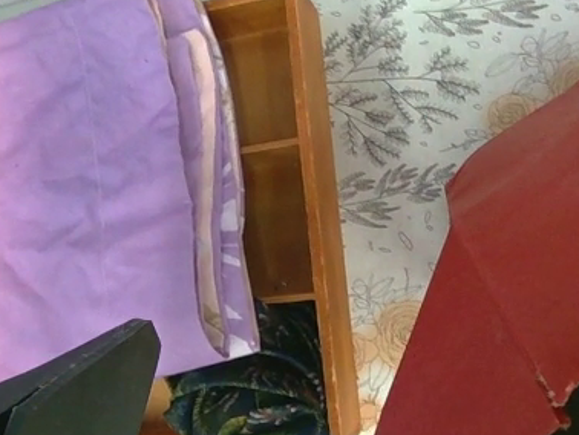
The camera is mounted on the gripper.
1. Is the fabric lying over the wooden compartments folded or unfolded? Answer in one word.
Folded
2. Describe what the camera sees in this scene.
A folded piece of fabric lies over a wooden frame with compartments, and a dark patterned fabric shows beneath it. To the right is a surface with a leaf and flower print, partly covered by a large flat-sided object with worn edges. A dark gripper finger reaches in from the lower left.
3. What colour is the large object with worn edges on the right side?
Dark red
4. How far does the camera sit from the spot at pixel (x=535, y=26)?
33.5 centimeters
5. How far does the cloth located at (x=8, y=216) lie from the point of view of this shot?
33.5 centimeters
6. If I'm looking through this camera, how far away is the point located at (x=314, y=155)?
32.7 centimeters
